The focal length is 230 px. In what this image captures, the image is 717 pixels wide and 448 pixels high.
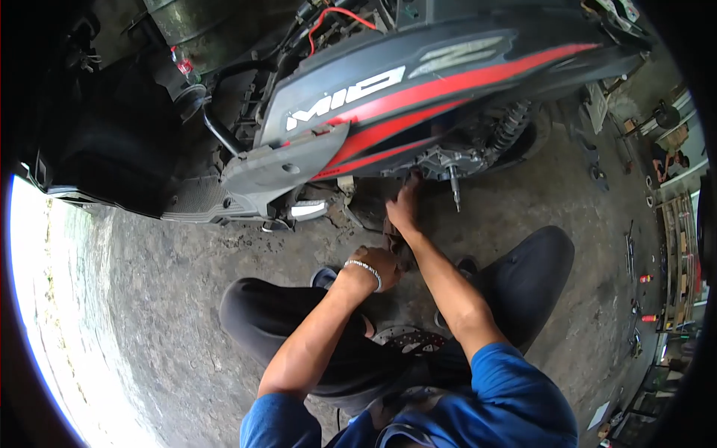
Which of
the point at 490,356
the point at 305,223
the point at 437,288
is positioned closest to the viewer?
the point at 490,356

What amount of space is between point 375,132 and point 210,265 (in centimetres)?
79.6

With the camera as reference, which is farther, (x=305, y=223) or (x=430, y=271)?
(x=305, y=223)

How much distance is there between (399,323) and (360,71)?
734mm

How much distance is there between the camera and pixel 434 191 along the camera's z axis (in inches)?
31.58

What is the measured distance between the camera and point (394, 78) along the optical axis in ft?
0.510

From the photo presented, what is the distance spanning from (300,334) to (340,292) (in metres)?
0.087

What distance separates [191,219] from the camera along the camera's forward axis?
48.0cm

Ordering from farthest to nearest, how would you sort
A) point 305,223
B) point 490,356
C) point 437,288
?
point 305,223 → point 437,288 → point 490,356

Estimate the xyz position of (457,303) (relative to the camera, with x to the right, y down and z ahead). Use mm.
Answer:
(156, 128, 347)

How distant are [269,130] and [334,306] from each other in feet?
0.781

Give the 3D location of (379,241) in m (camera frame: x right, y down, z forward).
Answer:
(0.051, 0.047, 0.760)

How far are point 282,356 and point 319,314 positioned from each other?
91 mm

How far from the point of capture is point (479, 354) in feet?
0.811

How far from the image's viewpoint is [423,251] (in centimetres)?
44.4

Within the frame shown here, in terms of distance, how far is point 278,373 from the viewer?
271 mm

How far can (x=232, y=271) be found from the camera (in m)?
0.708

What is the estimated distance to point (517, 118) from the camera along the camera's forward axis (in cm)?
30.8

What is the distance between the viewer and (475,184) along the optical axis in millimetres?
786

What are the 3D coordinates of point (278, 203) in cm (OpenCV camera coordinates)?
(-17.9, -5.1, 45.5)

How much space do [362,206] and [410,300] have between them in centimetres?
35.4

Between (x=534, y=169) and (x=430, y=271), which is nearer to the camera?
(x=430, y=271)

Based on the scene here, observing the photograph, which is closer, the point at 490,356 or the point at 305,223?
the point at 490,356
